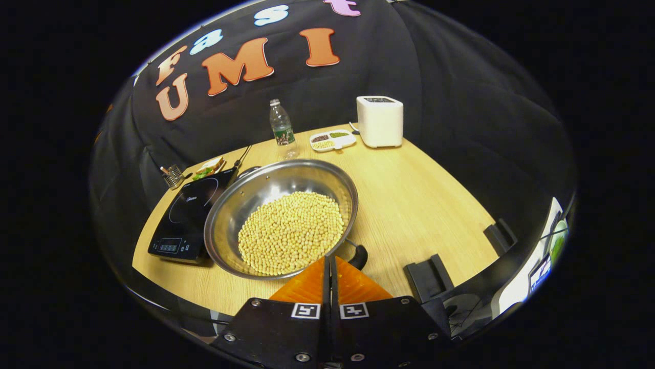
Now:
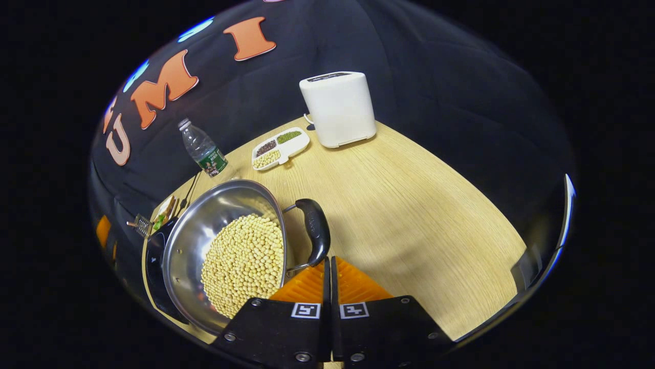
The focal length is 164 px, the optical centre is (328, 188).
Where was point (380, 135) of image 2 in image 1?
[404, 146]
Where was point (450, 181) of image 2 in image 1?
[440, 175]
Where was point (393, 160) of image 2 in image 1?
[408, 160]
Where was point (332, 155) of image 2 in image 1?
[371, 152]
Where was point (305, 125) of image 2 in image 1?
[351, 130]
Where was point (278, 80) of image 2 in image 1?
[335, 90]
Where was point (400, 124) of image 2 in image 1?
[421, 146]
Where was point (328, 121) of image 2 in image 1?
[373, 130]
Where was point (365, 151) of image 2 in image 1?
[393, 154]
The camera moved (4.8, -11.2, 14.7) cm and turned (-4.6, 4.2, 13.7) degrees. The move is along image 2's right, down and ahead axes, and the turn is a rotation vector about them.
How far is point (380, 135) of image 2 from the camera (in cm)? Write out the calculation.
Match in image 1: (404, 146)
Lens distortion: too large to triangulate
Estimated depth ≈ 32.6 cm
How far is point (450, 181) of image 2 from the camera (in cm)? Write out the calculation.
Match in image 1: (440, 175)
Lens distortion: too large to triangulate
Estimated depth ≈ 19.9 cm
